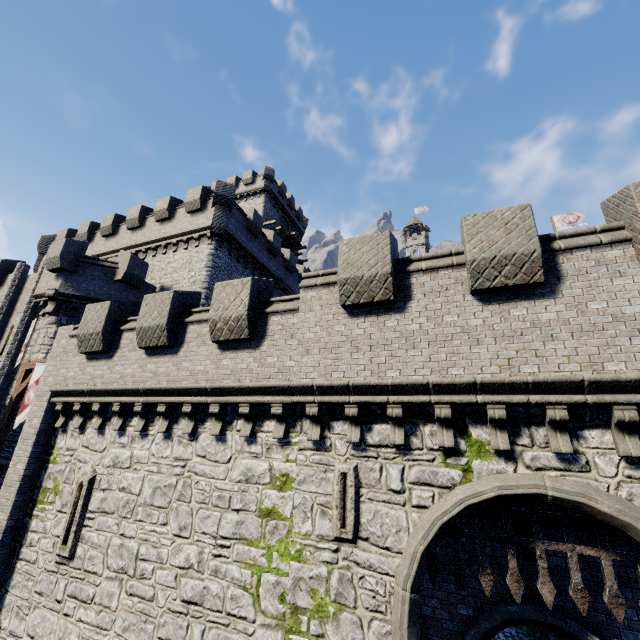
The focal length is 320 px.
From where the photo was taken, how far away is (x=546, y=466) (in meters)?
6.03

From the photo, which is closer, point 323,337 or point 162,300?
point 323,337

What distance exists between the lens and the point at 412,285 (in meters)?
7.79

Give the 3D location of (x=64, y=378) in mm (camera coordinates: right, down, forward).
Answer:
(-9413, 2155, 11789)

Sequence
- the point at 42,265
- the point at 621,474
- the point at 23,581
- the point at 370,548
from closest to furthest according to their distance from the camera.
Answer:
the point at 621,474 < the point at 370,548 < the point at 23,581 < the point at 42,265

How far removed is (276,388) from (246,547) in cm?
378

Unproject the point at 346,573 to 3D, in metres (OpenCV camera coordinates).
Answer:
(0.55, 5.27, 6.66)

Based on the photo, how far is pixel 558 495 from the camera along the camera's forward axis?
564 centimetres

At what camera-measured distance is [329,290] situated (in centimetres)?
866

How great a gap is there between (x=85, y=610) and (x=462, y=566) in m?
9.96

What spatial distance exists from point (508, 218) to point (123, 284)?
68.0 feet

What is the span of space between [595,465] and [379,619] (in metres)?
4.98

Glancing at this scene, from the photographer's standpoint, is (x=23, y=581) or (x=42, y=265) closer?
(x=23, y=581)

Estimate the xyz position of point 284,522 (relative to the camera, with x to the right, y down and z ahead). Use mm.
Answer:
(-834, 4758, 7520)

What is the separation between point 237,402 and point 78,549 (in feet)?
22.2

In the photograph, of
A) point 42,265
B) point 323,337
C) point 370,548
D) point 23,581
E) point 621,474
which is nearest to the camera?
point 621,474

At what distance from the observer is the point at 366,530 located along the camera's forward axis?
679 centimetres

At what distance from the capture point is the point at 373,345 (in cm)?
764

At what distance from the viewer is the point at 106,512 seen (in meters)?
9.57

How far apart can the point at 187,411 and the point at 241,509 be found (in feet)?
10.1

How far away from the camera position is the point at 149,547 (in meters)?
8.62

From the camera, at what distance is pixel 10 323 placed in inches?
780

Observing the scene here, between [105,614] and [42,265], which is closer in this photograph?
[105,614]
